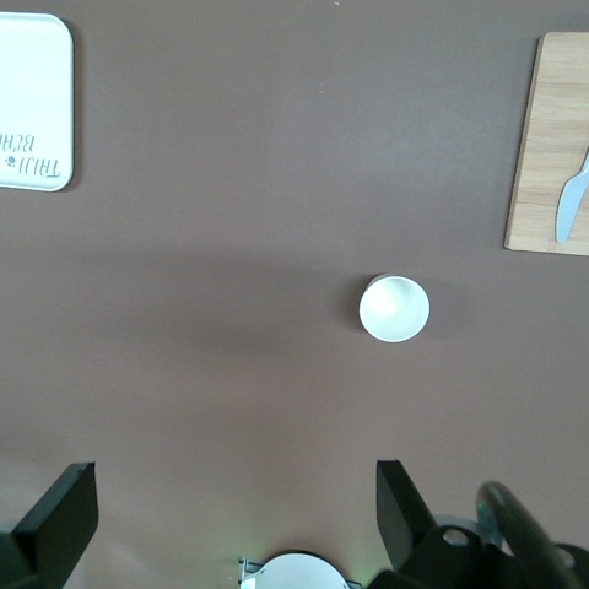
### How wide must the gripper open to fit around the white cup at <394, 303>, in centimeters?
~7.8 cm.

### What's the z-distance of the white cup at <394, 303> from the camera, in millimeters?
~598 mm.

